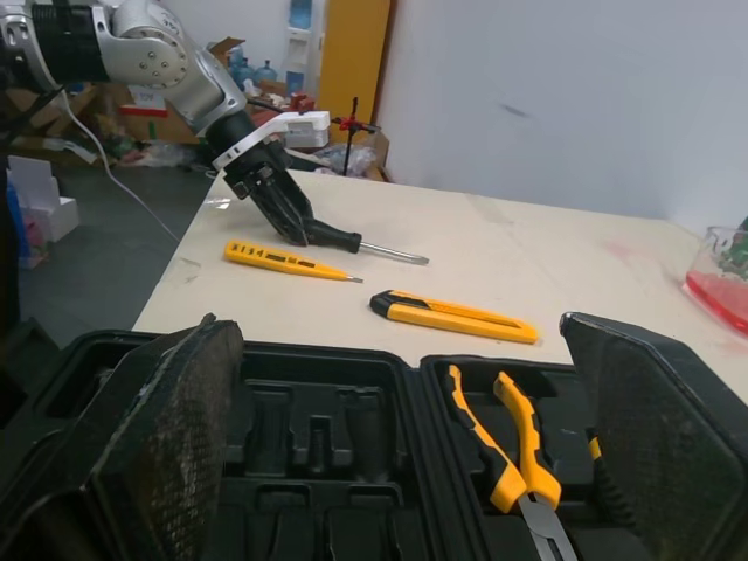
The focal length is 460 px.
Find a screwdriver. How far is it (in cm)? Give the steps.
Pixel: (240, 251)
Edges: (225, 247), (361, 281)
Apparent span = sqrt((361 - 225)^2 + (281 - 247)^2) = 140 px
Real span: about 12.6 cm
Distance = focal length * real span / apparent span = 460 * 12.6 / 140 = 41.4 cm
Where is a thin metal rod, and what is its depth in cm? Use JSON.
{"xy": [388, 251], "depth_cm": 48.4}
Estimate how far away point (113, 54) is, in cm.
35.9
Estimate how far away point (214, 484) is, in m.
0.078
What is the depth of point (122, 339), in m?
0.261
